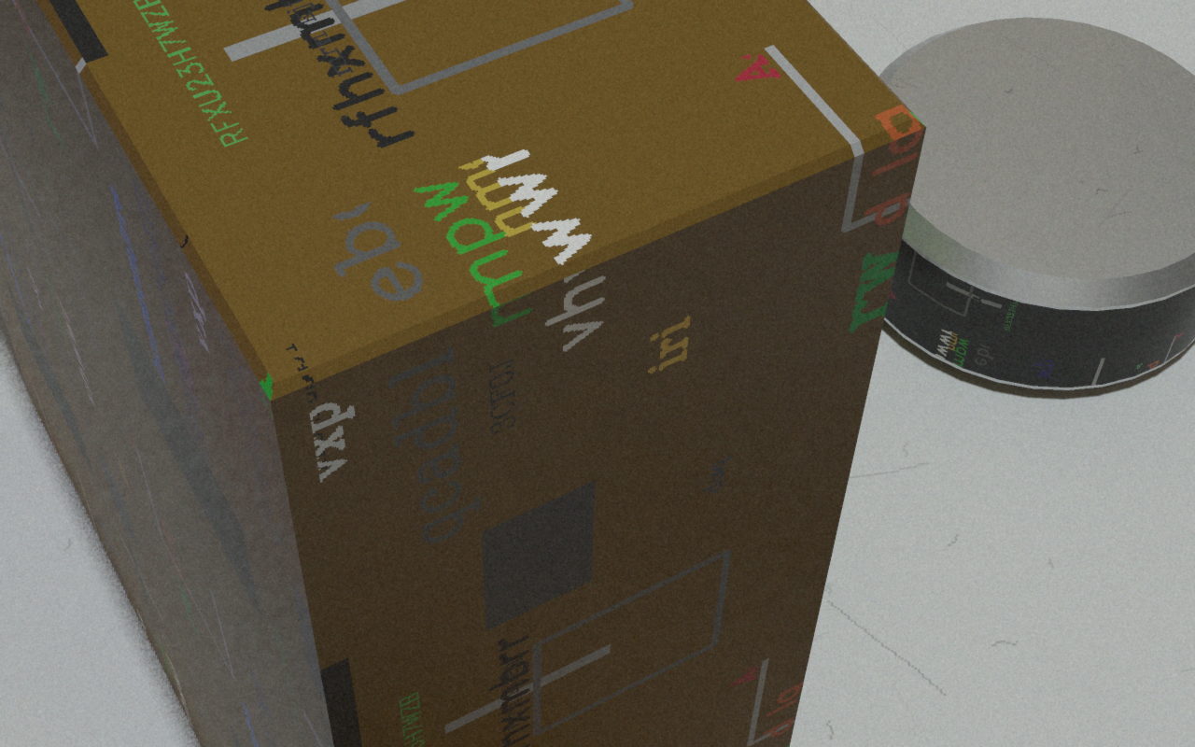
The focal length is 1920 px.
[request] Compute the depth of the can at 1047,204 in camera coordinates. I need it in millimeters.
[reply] 394
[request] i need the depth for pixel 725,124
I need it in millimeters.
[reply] 162
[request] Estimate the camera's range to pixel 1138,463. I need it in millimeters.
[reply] 397
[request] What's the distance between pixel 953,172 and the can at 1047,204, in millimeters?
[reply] 20
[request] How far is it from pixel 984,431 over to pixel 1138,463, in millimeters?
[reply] 32
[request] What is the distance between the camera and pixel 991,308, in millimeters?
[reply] 388
